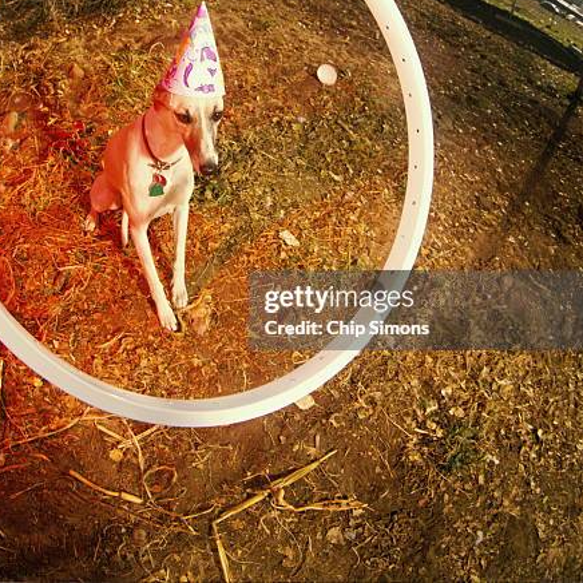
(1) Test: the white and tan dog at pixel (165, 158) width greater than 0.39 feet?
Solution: yep
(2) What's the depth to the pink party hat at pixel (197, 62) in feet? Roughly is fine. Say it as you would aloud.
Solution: five feet
